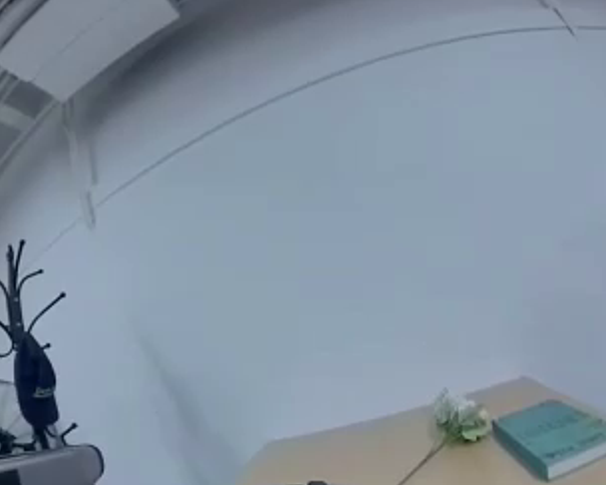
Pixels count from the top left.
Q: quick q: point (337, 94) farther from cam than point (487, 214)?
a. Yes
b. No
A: a
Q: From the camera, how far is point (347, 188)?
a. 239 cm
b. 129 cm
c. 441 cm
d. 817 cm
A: b
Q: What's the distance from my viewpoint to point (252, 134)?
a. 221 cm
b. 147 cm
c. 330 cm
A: b
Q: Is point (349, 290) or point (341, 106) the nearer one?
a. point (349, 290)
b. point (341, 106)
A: a
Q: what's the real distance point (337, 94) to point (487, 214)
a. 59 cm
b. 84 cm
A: b
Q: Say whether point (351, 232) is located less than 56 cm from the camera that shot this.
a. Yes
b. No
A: b
